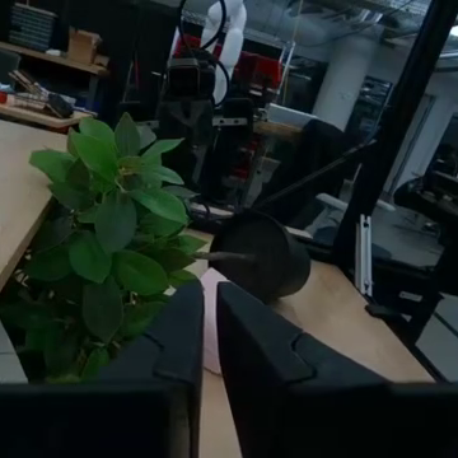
Q: Looking down from my wrist, is the plant @ 107,258 off to my left? Write 1 for yes and 0 for no.
A: 1
Q: How far past the fingertips, in the pointing direction, is the plant @ 107,258?
A: 0.149 m ahead.
